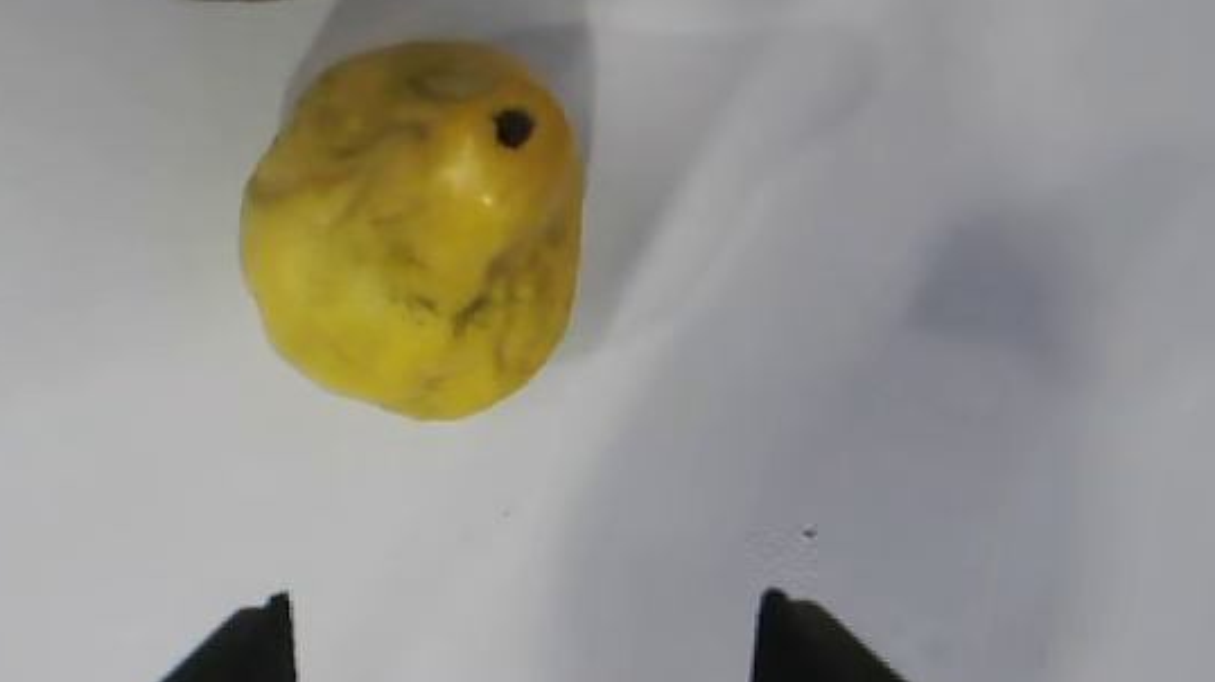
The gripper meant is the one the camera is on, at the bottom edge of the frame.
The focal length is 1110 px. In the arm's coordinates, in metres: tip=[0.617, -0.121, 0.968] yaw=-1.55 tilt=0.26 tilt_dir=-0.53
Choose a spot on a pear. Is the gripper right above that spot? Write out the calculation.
Pear: at (412, 229)
Spot straight below the gripper: (425, 432)
Gap right in the picture ≈ -0.007 m
Gap up in the picture ≈ 0.047 m
Picture right, in the arm's axes = (cos(yaw), sin(yaw)) = (cos(-1.55), sin(-1.55)) = (0.021, -1.000)
Picture up, in the arm's axes = (-sin(yaw), cos(yaw)) = (1.000, 0.021)
Move = gap right · picture right + gap up · picture up = -0.007 · (0.021, -1.000) + 0.047 · (1.000, 0.021) = (0.047, 0.008) m
Goal = tip + move = (0.617, -0.121) + (0.047, 0.008) = (0.664, -0.113) m
Length of the move = √(0.047² + 0.008²) = 0.048 m
Lined up (within 0.02 m)? 0.048 ≥ 0.02, so no
